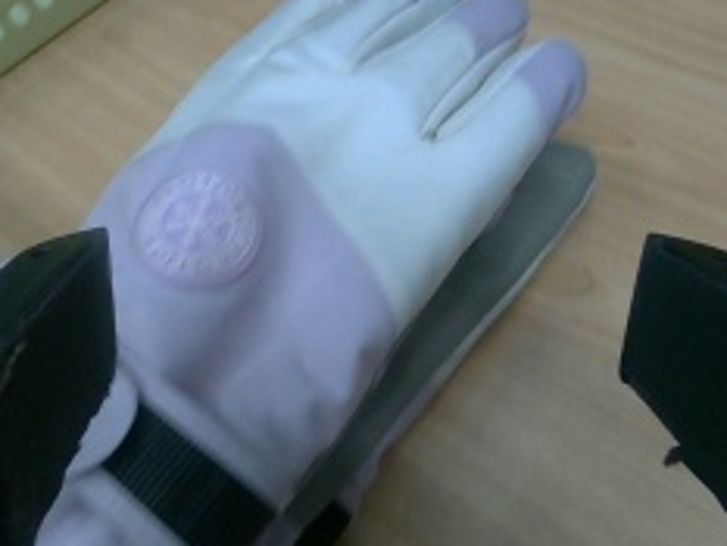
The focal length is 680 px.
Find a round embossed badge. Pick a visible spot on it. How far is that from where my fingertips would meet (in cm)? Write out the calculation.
Where the fingertips would meet: at (355, 279), depth ≈ 11.2 cm
Round embossed badge: at (198, 226), depth ≈ 15.5 cm
Forward = object depth - fingertip depth = 15.5 - 11.2 = 4.3 cm
Right of the fingertips ≈ -3.2 cm
Down from the fingertips ≈ -1.0 cm
Total distance = √(forward² + right² + down²) = √(4.3² + (-3.2)² + (-1.0)²) = 5.5 cm
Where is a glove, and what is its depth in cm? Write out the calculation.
Pixel: (294, 210)
Edges: (110, 184), (376, 376)
Span in the image = √((376 - 110)² + (376 - 184)²) = 328 px
Actual span ≈ 8.2 cm
Depth = focal length × actual span / span in the image = 680 × 8.2 / 328 = 17.0 cm
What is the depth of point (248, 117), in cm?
17.7
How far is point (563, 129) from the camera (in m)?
0.258
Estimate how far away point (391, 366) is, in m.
0.185
